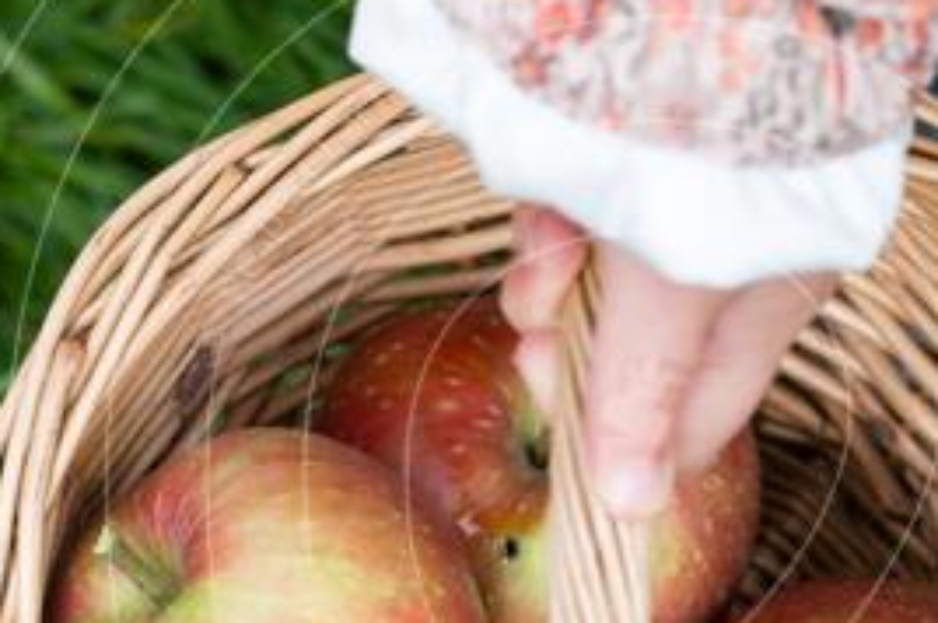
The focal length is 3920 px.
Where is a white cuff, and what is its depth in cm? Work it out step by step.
Location: (610, 162)
Edges: (351, 29), (869, 260)
Span in the image = √((869 − 351)² + (260 − 29)²) = 567 px
Real span ≈ 7.5 cm
Depth = focal length × real span / span in the image = 3920 × 7.5 / 567 = 51.9 cm
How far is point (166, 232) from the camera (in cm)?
69.3
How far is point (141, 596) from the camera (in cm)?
66.6
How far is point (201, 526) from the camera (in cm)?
66.8
